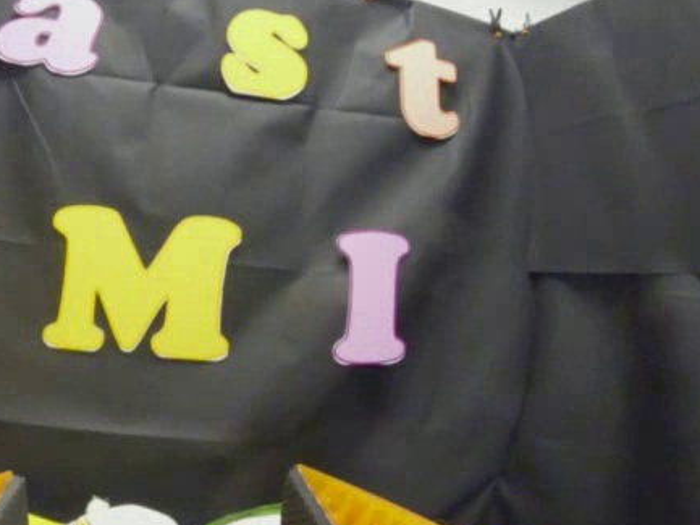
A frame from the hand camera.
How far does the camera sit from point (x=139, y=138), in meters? That's 0.915 meters.
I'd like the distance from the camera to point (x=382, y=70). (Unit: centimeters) The depth is 121.5 centimeters.
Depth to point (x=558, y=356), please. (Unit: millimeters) Maybe 1199 millimeters.
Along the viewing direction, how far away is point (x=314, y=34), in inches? It's about 45.2 inches away.
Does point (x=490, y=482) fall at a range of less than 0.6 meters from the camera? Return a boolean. false
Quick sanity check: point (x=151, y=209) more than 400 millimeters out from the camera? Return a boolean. true
